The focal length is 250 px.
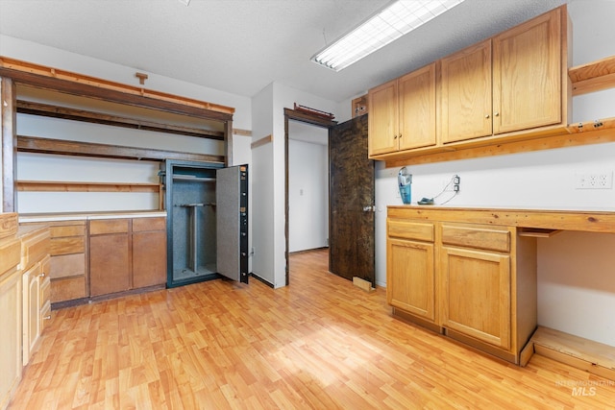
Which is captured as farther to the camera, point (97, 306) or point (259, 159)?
point (259, 159)

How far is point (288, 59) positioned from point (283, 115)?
0.74 m

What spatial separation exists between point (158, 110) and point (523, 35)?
12.1ft

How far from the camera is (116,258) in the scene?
275cm

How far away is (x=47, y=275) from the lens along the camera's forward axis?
212 centimetres

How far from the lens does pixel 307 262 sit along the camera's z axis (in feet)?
14.7

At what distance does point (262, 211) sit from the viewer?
3416mm

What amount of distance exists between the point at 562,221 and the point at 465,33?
174cm

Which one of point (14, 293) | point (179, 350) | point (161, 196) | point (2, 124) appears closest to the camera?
point (14, 293)

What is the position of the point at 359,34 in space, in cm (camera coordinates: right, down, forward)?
(43, -139, 200)

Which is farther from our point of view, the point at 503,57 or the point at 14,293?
the point at 503,57

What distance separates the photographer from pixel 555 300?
1.94 meters

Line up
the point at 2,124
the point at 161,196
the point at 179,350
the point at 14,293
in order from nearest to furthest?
the point at 14,293, the point at 179,350, the point at 2,124, the point at 161,196

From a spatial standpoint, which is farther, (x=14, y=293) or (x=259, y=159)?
(x=259, y=159)

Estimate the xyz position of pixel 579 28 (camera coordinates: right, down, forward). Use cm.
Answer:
(201, -131, 182)

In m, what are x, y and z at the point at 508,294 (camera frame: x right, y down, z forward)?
(1.36, 0.60, 1.67)

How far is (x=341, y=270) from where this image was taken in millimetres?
3604

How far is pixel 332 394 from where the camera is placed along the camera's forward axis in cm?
142

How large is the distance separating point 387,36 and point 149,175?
3269mm

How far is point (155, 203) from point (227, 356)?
2492 millimetres

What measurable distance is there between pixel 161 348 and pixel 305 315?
1.21 meters

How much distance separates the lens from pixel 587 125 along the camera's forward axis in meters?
1.62

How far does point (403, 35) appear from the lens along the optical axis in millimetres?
1985
